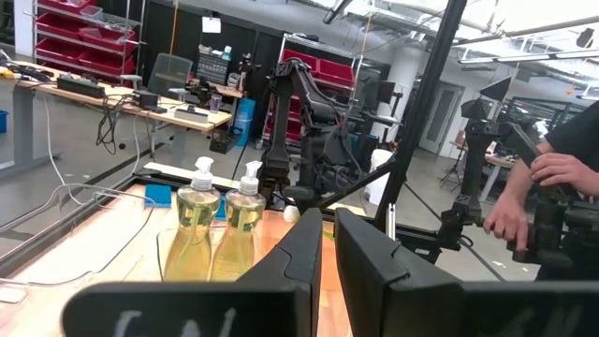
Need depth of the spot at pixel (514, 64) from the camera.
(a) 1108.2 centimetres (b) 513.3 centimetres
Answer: b
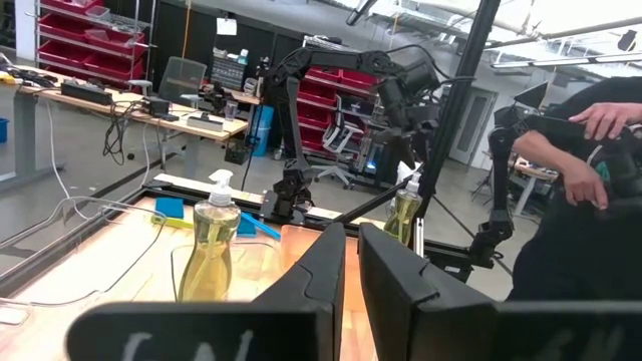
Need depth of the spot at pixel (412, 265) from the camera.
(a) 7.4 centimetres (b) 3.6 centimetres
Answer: a
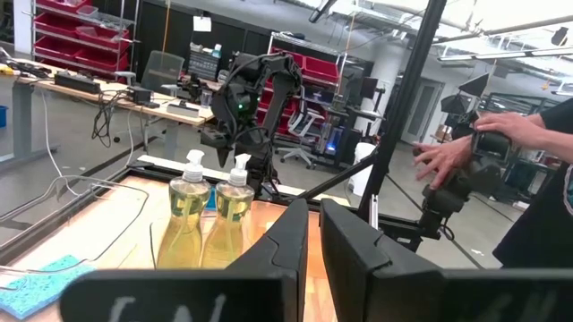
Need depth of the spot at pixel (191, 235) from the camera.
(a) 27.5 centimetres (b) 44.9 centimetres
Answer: b
